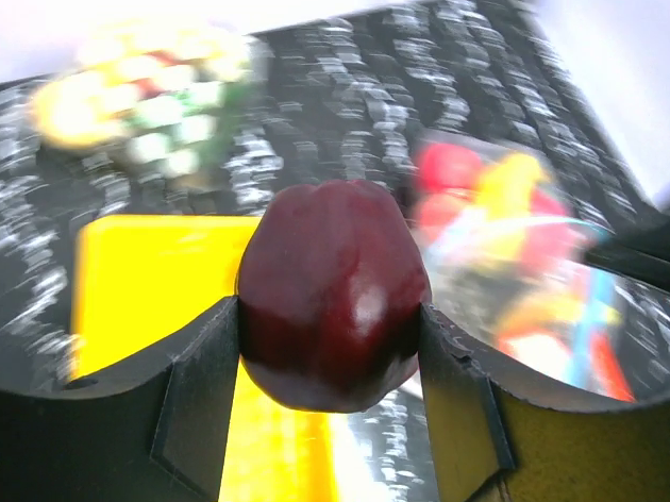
For point [481, 109] and point [602, 255], which is farther from the camera? point [481, 109]
how far away is point [157, 193] from the camera in this shot
Measure in centimeters. Digits only. 50.1
Can you tell how far point [452, 402] is from the camera? Measure in centimeters. Digits only. 9.3
Tell me: point [244, 199] or point [542, 444], which is nearer the camera? point [542, 444]
